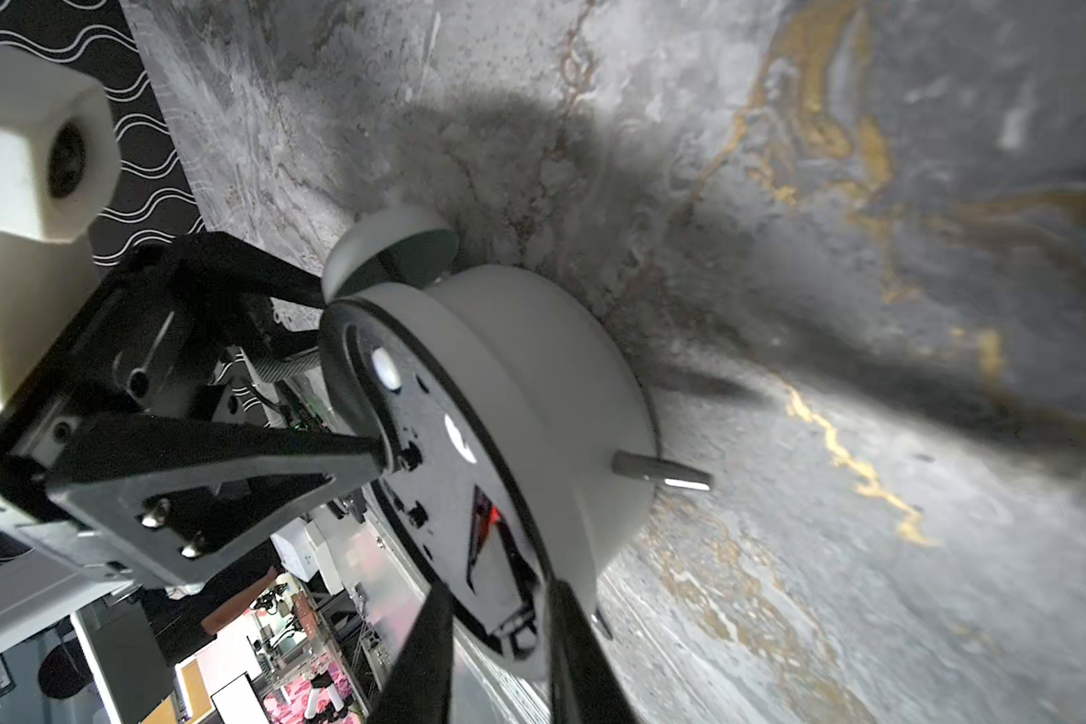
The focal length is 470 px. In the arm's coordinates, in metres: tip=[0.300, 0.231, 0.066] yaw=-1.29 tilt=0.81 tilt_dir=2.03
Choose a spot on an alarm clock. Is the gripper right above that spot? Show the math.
Alarm clock: at (491, 519)
Spot straight below the gripper: (588, 528)
Error right in the image: about -0.019 m
Error up in the image: about -0.001 m
Image right, in the arm's axes = (cos(yaw), sin(yaw)) = (cos(-1.29), sin(-1.29)) = (0.277, -0.961)
Image up, in the arm's axes = (-sin(yaw), cos(yaw)) = (0.961, 0.277)
Move = error right * image right + error up * image up = -0.019 * (0.277, -0.961) + (-0.001) * (0.961, 0.277) = (-0.006, 0.018) m
New position = tip + move = (0.300, 0.231) + (-0.006, 0.018) = (0.294, 0.249) m
Length of the move = sqrt((-0.006)^2 + 0.018^2) = 0.019 m
Lined up (within 0.02 m)? 0.019 < 0.02, so yes
